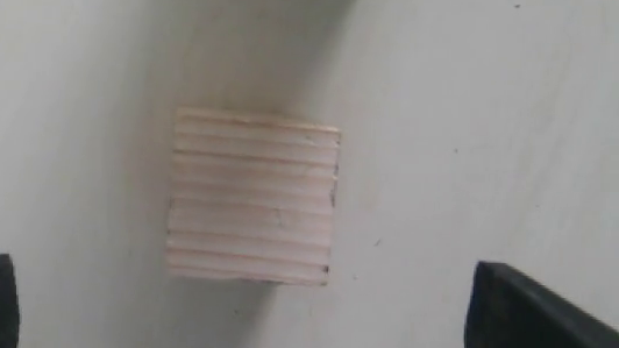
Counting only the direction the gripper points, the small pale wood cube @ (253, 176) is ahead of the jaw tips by 2in.
